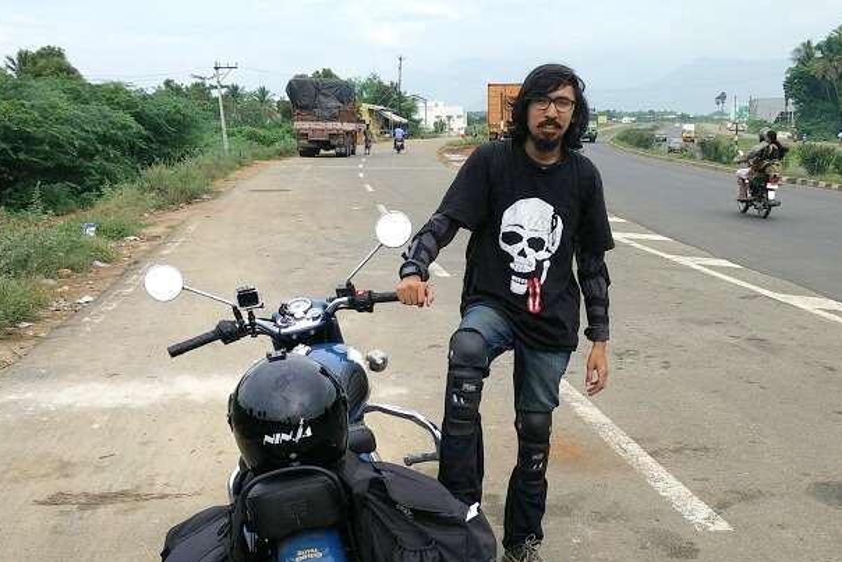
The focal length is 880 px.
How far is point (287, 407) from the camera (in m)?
2.061
